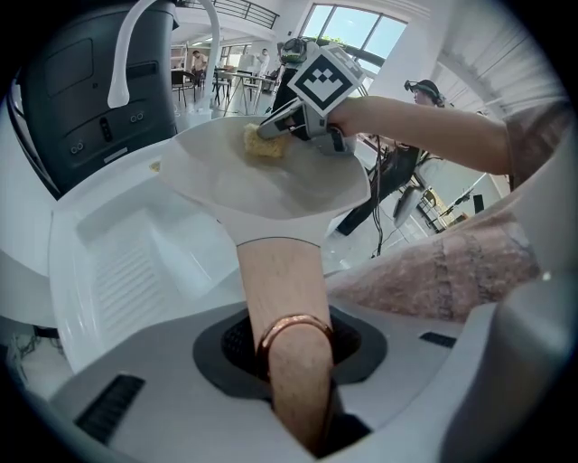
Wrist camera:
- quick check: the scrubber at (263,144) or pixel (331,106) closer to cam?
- Pixel (331,106).
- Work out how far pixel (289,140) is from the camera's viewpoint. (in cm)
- 25.1 cm.
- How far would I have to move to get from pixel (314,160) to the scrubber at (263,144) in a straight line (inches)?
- 4.2 in.
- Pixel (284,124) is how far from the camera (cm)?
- 18.6 cm.
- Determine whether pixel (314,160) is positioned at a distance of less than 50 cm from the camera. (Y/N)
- Y.
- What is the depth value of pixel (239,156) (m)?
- 0.255 m.
